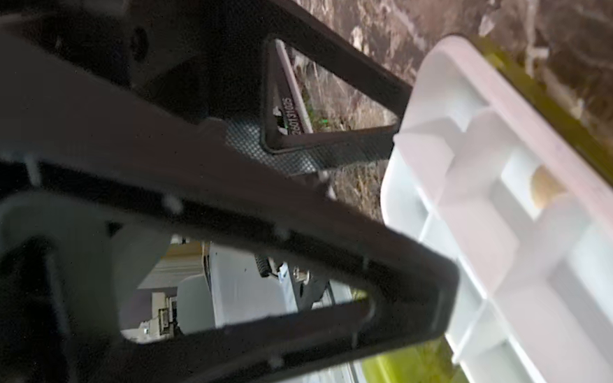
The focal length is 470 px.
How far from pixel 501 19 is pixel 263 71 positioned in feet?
0.249

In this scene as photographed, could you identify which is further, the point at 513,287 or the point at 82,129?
the point at 513,287

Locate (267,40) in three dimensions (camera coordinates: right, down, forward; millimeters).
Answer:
(-11, -44, 153)

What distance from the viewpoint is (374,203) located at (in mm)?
216

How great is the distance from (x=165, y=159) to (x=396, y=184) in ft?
0.302

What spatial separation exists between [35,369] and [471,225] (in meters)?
0.088

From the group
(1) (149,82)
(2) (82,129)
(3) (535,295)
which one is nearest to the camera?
(2) (82,129)

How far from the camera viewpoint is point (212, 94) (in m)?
0.164

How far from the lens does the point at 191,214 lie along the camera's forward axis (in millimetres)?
73

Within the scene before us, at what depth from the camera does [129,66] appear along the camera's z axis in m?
0.113

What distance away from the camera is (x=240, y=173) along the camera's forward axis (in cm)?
7.4

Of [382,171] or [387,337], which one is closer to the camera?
[387,337]

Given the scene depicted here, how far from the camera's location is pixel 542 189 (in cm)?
9.7

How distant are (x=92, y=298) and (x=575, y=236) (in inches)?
3.57

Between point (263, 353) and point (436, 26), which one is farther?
point (436, 26)

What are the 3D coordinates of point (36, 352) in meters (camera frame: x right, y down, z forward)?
(-0.040, 0.023, 0.086)

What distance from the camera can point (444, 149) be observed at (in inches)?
4.96

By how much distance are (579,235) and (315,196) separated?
2.28 inches

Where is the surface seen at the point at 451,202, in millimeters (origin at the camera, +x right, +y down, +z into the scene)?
(38, 3, 119)

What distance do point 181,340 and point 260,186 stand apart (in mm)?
37

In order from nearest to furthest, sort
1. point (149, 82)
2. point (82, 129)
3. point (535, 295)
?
point (82, 129), point (535, 295), point (149, 82)

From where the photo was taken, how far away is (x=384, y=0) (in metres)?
0.198

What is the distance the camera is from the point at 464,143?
0.114 meters
